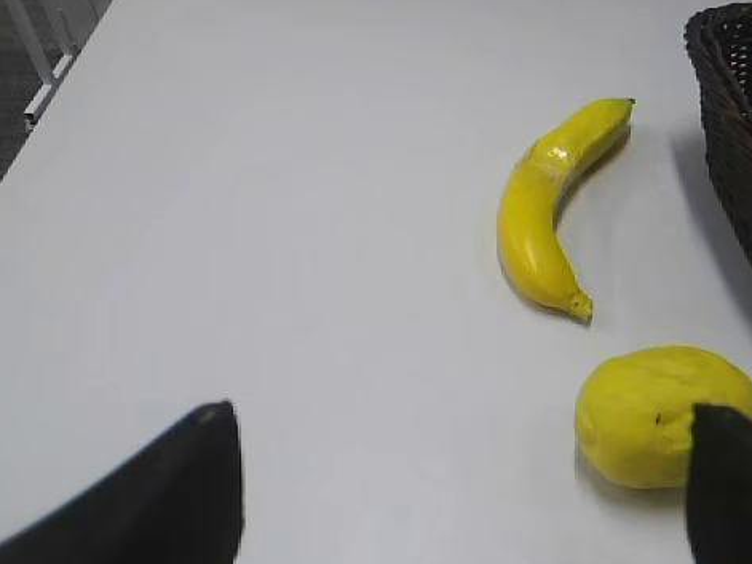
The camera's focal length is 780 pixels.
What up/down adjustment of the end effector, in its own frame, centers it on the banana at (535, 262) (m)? down by 0.090 metres
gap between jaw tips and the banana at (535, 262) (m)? about 0.333 metres
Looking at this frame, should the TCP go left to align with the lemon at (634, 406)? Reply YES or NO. NO
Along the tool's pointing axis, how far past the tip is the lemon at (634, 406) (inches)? about 7.9 inches
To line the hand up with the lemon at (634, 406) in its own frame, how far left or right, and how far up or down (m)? right by 0.078 metres, down by 0.113 metres
